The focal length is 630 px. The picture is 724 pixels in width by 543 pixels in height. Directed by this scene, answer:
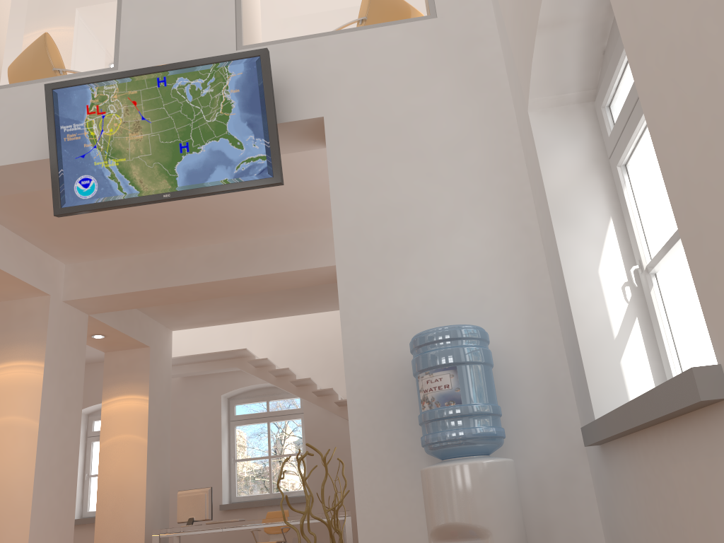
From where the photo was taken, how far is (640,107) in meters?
2.61

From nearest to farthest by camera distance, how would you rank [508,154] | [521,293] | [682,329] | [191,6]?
1. [682,329]
2. [521,293]
3. [508,154]
4. [191,6]

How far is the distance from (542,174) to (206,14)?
253 cm

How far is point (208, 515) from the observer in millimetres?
7430

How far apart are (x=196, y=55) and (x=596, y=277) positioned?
2.85 m

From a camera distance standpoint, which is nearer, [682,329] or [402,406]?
[682,329]

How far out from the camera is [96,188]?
3720mm

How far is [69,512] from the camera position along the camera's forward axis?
6.02 m

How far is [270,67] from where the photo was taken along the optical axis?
371cm

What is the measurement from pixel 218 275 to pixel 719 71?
539 cm

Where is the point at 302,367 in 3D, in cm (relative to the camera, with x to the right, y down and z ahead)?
(-93, 151, 987)

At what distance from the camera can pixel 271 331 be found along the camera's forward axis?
1013 cm

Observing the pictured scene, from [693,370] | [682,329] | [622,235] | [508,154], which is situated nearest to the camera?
[693,370]

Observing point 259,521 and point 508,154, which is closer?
point 508,154

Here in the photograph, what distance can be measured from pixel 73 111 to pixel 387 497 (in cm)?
287

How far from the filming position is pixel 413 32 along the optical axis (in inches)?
155

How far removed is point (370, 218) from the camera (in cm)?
353

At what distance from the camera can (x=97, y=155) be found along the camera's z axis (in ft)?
12.3

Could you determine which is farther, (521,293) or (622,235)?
(521,293)

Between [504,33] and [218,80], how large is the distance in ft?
5.58

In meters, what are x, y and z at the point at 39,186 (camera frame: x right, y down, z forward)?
(-2.19, -0.58, 4.25)

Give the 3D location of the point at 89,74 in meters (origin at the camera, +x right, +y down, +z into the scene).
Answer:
(-1.81, -1.31, 4.16)

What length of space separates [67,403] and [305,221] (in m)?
2.97
